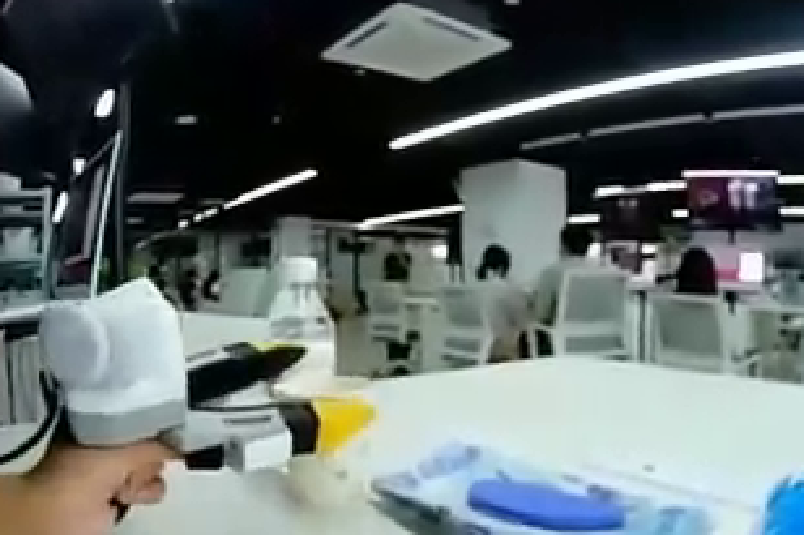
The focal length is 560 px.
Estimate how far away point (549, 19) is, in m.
3.044
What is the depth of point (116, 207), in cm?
79.3
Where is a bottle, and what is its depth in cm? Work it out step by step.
Pixel: (301, 322)
Edge pixels: (289, 259), (309, 378)
Size in pixels = √((309 - 289)² + (378 - 259)²) = 121 px
Physical size ≈ 10.2 cm
Depth = focal length · physical size / size in pixels = 560 · 10.2 / 121 = 47.2 cm
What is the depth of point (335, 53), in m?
3.314
